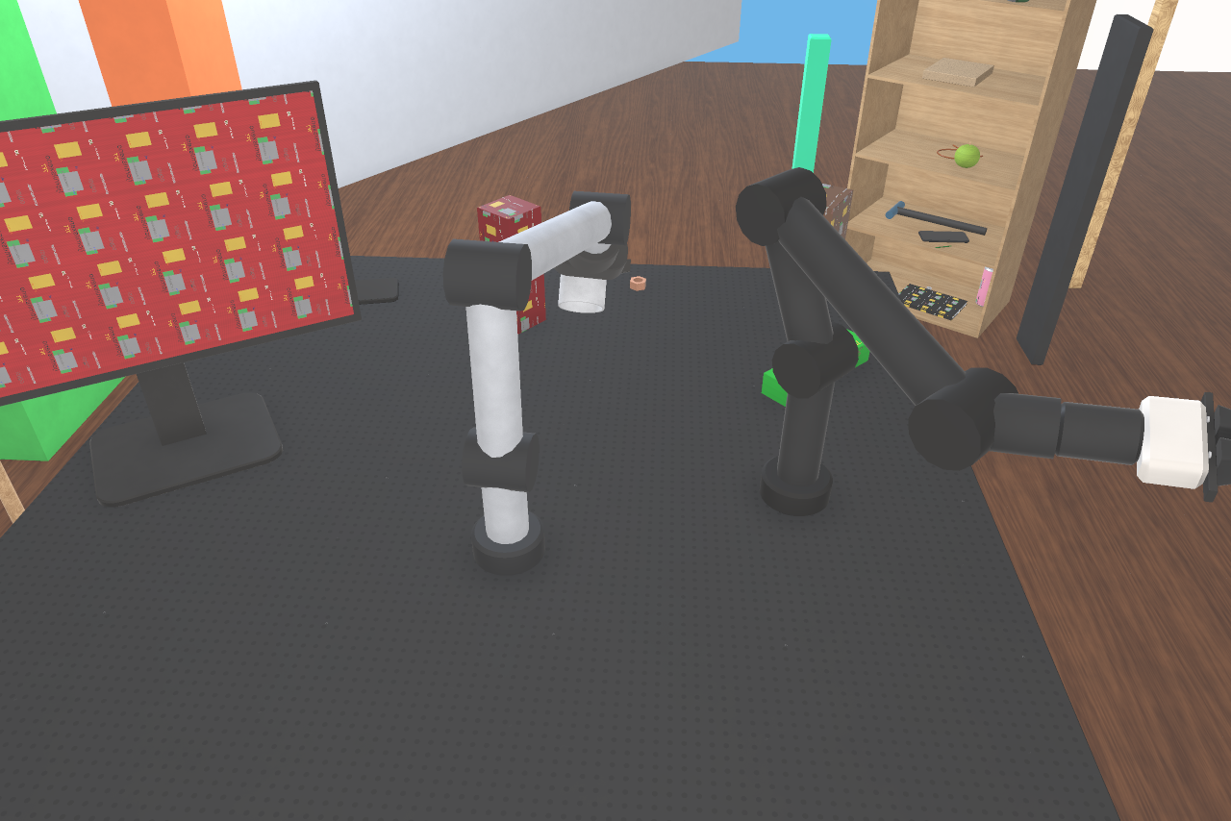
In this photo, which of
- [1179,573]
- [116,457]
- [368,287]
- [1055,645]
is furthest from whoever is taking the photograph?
[1179,573]

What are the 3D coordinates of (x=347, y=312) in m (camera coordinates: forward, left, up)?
(1.190, 0.353, 0.129)

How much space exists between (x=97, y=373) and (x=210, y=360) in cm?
28.9

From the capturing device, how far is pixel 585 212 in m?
1.03

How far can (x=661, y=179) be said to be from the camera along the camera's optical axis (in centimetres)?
394.3

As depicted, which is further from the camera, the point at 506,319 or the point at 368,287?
the point at 368,287

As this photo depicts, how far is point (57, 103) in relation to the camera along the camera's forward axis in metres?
2.86

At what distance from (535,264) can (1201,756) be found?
1.57 metres

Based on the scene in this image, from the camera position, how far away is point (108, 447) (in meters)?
1.17

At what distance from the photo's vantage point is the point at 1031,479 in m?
2.28

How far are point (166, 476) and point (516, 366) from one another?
1.751 feet

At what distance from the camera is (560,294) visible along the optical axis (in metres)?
1.33

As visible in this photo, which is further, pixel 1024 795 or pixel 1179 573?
pixel 1179 573

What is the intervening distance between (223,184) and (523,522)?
0.52 metres

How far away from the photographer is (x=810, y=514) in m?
1.08

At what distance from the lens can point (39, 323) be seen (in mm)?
1014

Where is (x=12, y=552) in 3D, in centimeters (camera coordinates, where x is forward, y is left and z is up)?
(102.5, 68.6, -16.1)

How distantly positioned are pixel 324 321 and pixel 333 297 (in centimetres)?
3.6

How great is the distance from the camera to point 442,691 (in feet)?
2.86

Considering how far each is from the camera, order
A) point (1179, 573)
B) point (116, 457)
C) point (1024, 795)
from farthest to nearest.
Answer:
point (1179, 573) > point (116, 457) > point (1024, 795)

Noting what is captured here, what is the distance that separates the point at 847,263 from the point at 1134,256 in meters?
3.04

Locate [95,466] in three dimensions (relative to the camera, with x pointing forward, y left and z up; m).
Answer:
(1.135, 0.654, -0.071)
